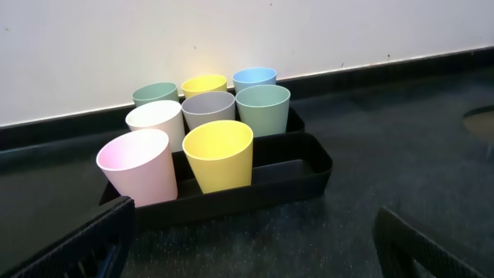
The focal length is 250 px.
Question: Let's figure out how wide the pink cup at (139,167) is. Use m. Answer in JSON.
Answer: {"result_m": 0.069}

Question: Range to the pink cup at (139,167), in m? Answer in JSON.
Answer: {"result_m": 0.250}

